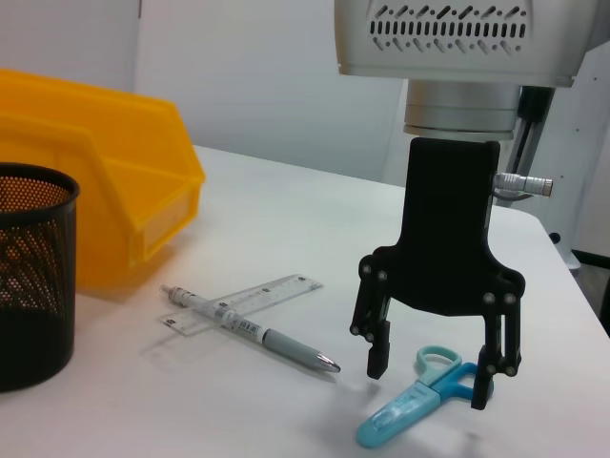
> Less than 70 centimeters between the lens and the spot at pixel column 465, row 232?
Yes.
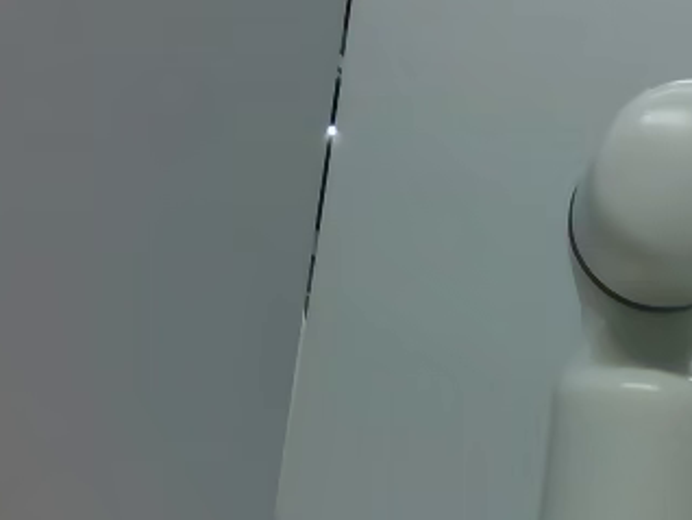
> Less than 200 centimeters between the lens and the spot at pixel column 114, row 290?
Yes.
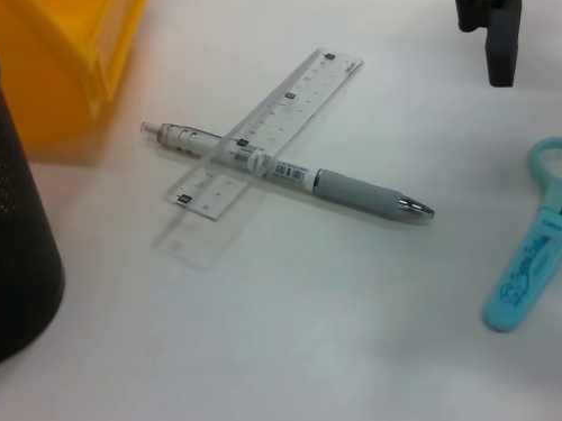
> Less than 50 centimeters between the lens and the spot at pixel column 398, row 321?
Yes.
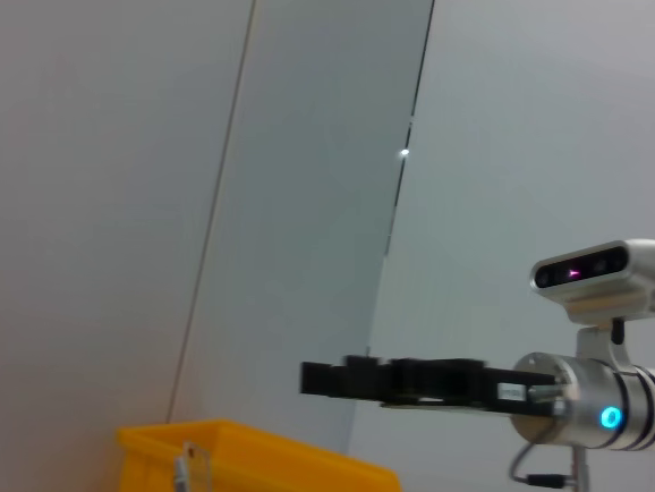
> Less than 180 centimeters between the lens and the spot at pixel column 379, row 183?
Yes.
